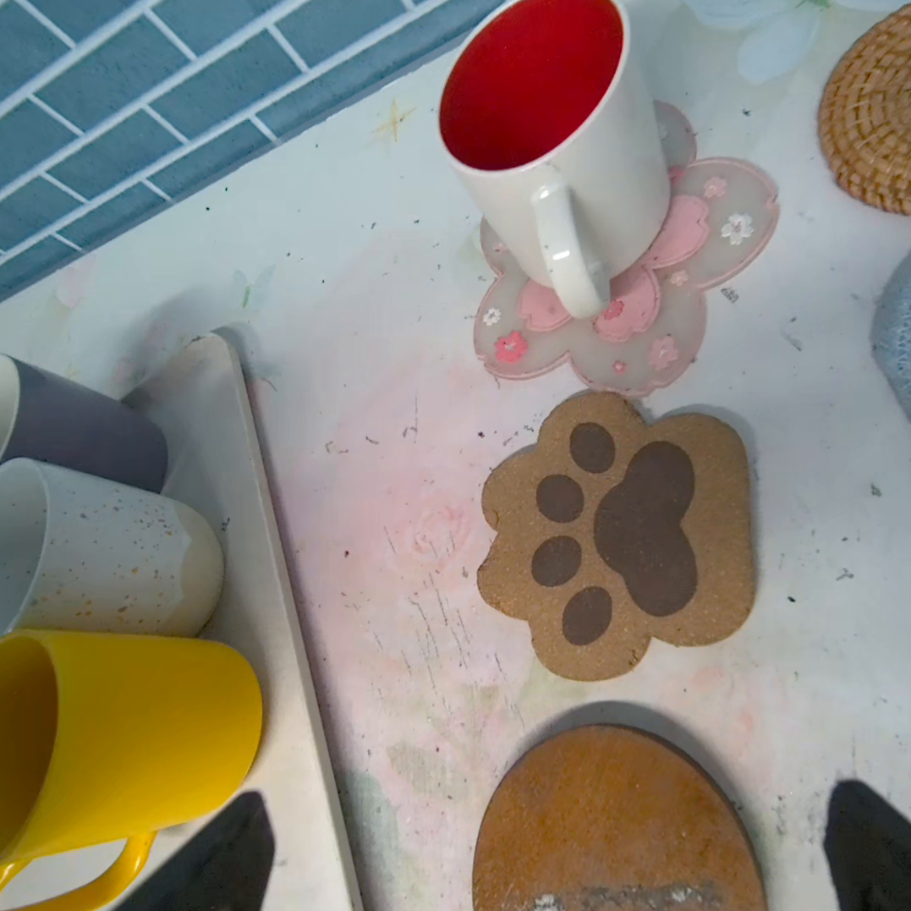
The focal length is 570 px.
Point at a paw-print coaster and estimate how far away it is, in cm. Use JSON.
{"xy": [616, 509], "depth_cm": 25.2}
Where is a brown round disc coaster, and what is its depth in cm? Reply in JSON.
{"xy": [616, 875], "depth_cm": 20.8}
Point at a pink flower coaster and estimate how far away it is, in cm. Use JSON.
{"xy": [627, 350], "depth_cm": 27.2}
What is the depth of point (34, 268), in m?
0.57
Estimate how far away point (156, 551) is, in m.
0.29
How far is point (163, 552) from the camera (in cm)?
29.6
